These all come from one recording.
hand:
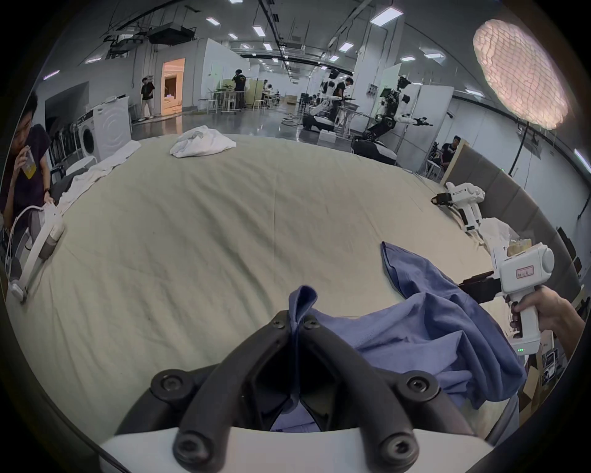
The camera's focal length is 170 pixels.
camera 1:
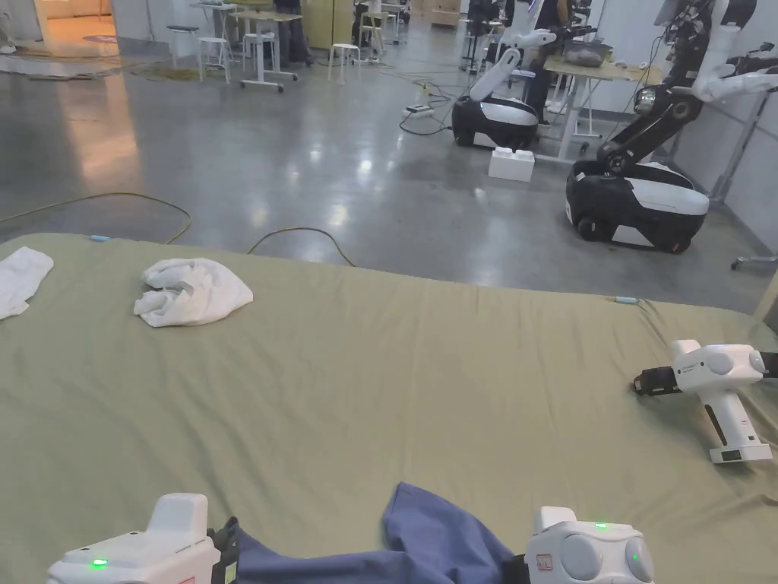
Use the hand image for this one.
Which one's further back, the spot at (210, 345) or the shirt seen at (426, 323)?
the shirt seen at (426, 323)
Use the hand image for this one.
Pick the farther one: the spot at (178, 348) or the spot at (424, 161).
the spot at (424, 161)
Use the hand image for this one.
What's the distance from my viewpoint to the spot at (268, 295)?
approx. 0.20 metres
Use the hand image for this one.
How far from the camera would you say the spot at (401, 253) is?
approx. 0.30 metres
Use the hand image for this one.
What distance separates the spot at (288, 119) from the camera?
approx. 3.99 metres
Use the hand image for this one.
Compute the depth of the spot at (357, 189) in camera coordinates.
approx. 0.47 metres
